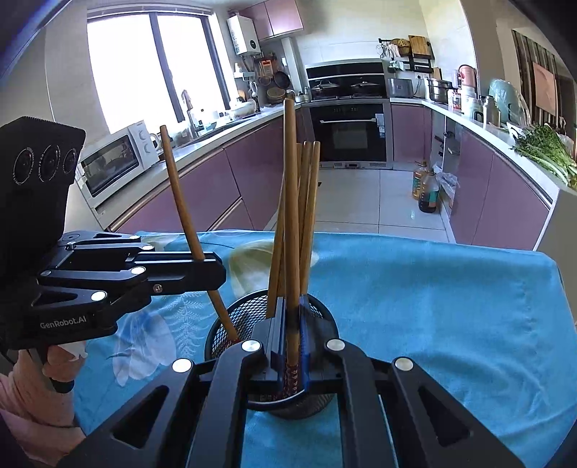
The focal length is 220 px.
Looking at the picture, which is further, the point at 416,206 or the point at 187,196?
the point at 416,206

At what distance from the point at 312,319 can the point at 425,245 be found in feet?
0.80

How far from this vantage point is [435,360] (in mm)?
164

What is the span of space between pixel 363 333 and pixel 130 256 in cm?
22.0

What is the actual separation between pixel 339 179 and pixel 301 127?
0.69m

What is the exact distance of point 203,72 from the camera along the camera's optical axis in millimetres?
1530

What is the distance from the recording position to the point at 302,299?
0.372 ft

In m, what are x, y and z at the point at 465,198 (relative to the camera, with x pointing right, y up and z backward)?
(0.947, 0.274, -0.902)

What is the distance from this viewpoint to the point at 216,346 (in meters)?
0.14

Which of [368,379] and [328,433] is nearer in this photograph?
[368,379]

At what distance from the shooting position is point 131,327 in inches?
10.84

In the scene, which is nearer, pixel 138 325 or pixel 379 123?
pixel 138 325

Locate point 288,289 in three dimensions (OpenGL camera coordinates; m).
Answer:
(-0.001, -0.020, -0.109)

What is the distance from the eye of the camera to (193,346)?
0.786 feet

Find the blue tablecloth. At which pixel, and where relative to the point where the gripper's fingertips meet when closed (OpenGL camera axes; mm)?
[433,295], offset (167, -18, -89)

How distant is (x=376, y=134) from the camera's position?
74.58 inches

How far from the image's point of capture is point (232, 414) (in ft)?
0.16

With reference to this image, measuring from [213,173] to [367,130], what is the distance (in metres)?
1.67

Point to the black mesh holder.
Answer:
(231,320)
